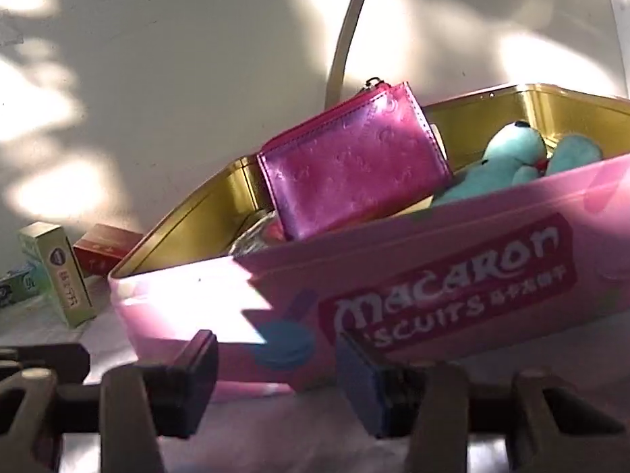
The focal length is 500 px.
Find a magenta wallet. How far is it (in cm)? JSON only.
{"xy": [366, 158], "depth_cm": 27.4}
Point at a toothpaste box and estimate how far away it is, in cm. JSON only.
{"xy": [44, 243], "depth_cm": 36.9}
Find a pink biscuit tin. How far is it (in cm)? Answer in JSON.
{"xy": [546, 255], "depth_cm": 18.6}
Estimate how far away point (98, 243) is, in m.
0.482
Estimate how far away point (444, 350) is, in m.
0.206
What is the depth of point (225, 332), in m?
0.216
